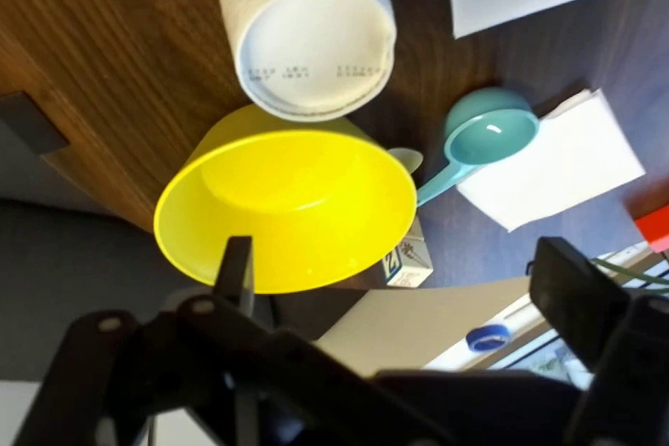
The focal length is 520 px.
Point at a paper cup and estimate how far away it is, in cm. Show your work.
Pixel: (307, 10)
Edge pixels: (229, 39), (391, 7)
Size in pixels = √((391 − 229)² + (39 − 7)²) = 165 px
True size ≈ 5.8 cm
Depth = focal length × true size ÷ size in pixels = 520 × 5.8 ÷ 165 = 18.3 cm
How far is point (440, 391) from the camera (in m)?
0.09
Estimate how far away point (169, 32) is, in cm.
30.6
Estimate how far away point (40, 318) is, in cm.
128.8
